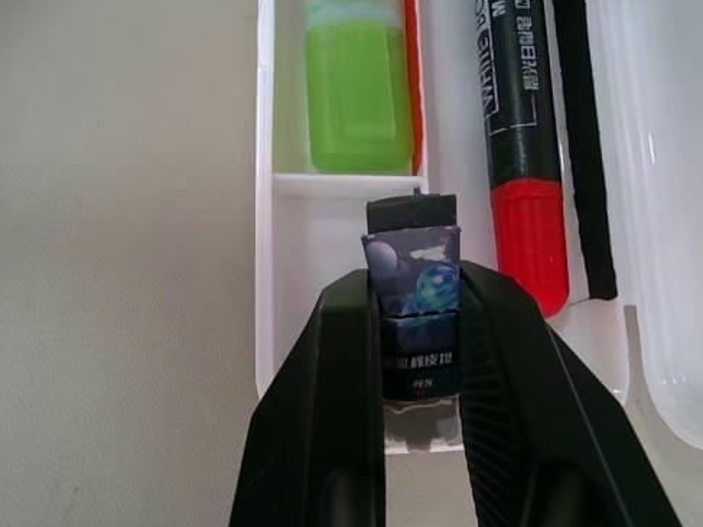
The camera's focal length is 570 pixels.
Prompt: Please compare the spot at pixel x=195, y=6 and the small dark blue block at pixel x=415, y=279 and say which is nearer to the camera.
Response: the small dark blue block at pixel x=415, y=279

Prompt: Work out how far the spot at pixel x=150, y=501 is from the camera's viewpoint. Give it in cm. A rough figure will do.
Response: roughly 13 cm

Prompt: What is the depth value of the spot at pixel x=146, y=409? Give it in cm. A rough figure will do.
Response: roughly 14 cm

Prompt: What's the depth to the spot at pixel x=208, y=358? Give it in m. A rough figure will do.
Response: roughly 0.14 m

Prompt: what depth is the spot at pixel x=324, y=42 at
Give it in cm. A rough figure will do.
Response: roughly 14 cm

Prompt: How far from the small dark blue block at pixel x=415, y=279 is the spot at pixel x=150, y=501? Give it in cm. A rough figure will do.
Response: roughly 9 cm

